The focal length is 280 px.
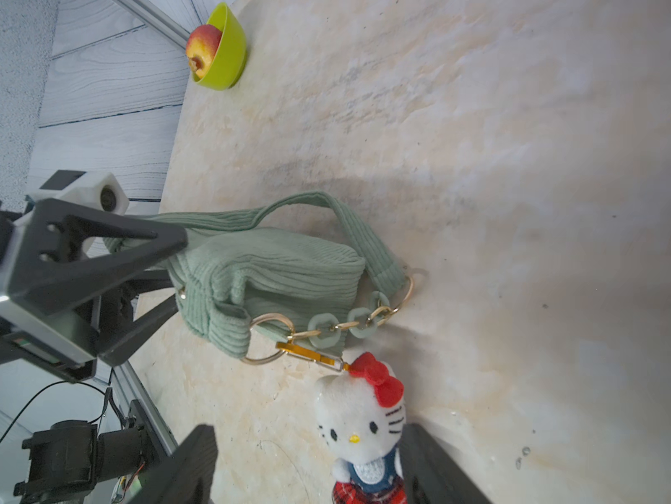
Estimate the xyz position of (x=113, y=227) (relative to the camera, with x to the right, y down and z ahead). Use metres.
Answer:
(-0.125, -0.013, 0.147)

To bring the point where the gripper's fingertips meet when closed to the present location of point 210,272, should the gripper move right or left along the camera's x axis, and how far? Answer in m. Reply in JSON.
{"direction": "left", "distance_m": 0.057}

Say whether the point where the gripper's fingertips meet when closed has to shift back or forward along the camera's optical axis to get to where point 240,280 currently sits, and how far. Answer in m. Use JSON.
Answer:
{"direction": "forward", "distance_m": 0.056}

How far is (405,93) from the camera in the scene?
0.24m

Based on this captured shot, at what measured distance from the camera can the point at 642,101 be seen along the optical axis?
151 millimetres

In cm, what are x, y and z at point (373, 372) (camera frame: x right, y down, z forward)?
(2.1, 6.5, 16.3)

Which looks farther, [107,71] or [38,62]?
[107,71]

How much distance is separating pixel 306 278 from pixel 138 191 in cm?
62.9

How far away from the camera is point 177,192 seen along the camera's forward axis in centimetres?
52.8

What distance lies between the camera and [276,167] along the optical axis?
330 mm

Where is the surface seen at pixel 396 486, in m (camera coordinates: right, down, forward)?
(0.032, 0.117, 0.149)

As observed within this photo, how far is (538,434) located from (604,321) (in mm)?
59

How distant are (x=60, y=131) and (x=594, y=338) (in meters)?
0.78

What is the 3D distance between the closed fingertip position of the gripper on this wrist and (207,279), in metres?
0.09

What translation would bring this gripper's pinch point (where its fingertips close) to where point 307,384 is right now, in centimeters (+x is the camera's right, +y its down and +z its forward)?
(-1.6, 5.2, 14.7)

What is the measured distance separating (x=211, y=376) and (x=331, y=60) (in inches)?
14.28

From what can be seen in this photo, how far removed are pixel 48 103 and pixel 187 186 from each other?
0.956ft

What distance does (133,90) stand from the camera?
57.5 centimetres

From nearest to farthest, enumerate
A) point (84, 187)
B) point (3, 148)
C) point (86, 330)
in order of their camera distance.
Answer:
point (86, 330) < point (84, 187) < point (3, 148)

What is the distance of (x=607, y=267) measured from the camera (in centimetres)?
14.5

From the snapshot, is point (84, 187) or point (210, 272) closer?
point (210, 272)

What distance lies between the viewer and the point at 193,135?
52.6 cm

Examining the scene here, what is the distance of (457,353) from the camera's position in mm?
174

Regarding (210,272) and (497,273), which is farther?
(497,273)

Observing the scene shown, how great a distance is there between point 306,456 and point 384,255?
16.6 centimetres

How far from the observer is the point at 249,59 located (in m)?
0.42

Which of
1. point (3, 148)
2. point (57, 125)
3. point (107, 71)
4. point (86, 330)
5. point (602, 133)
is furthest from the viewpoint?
point (107, 71)
